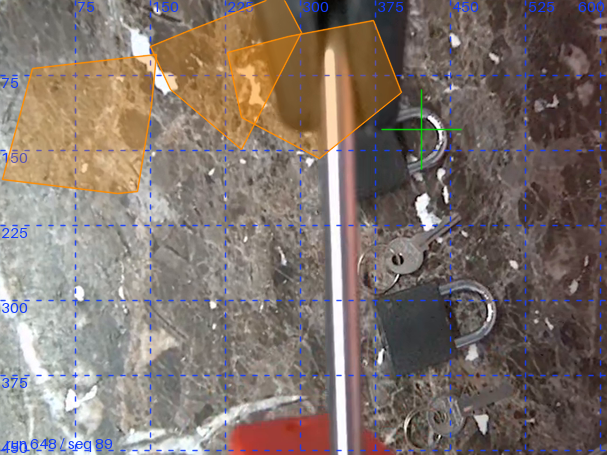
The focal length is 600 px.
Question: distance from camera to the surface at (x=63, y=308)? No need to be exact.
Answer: Somewhere near 254 mm.

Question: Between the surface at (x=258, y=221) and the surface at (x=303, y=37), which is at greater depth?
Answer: the surface at (x=258, y=221)

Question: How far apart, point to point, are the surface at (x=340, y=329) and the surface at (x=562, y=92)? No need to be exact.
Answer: Roughly 246 mm in a straight line.

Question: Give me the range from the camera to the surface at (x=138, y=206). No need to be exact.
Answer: 260 mm from the camera.

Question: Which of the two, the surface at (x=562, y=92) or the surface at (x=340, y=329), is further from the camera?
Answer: The surface at (x=562, y=92), it's more distant.

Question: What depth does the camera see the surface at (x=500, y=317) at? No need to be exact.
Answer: 255 mm.

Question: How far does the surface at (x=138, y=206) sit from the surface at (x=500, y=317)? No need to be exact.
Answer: Straight line: 160 mm.

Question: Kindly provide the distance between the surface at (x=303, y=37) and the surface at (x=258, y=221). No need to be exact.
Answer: Around 197 mm, point to point.

